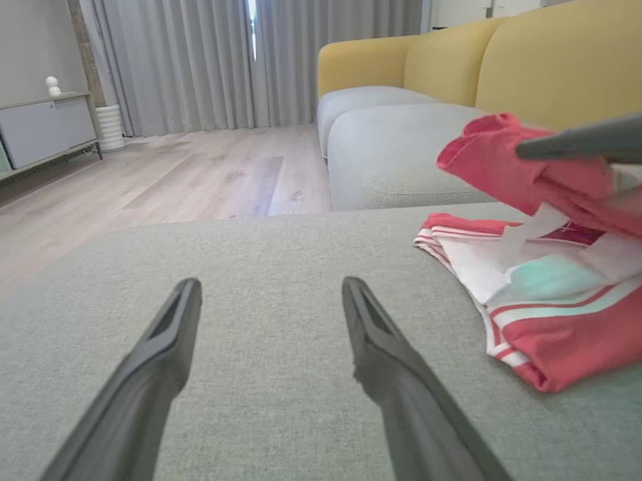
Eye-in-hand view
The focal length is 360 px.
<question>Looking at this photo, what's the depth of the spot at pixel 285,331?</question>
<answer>24.8 cm.</answer>
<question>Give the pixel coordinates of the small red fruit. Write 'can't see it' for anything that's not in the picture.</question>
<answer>can't see it</answer>
